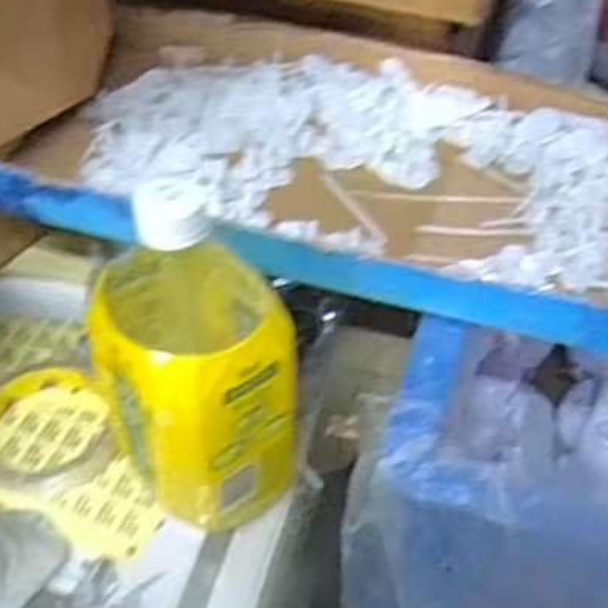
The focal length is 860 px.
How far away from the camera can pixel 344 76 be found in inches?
22.64

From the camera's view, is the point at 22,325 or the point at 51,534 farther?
the point at 22,325

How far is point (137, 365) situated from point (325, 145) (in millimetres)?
216

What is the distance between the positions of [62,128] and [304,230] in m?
0.181

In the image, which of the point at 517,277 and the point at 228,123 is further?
the point at 228,123

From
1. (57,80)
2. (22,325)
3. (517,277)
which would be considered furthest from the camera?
(22,325)

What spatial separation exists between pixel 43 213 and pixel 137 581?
0.208 metres

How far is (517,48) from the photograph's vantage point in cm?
64.6

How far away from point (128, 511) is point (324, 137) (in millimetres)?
257

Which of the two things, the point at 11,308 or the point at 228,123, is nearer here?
the point at 228,123

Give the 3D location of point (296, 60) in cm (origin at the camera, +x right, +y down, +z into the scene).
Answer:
(-0.5, -16.2, 58.6)

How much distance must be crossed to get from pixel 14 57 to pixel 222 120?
126 millimetres

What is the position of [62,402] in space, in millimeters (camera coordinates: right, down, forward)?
(-152, 62, 538)

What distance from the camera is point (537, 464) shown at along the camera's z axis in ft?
2.336

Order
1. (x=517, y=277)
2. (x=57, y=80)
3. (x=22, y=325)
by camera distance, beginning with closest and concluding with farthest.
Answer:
(x=517, y=277), (x=57, y=80), (x=22, y=325)

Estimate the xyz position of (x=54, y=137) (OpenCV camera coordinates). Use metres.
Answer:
(-0.156, -0.103, 0.543)

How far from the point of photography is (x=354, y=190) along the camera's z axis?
518mm

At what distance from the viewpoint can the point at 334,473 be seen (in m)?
0.553

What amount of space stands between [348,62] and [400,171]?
104mm

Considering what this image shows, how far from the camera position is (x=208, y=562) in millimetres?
458

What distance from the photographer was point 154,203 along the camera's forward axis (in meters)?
0.366

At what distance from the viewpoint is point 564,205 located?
506mm

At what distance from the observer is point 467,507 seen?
375 mm
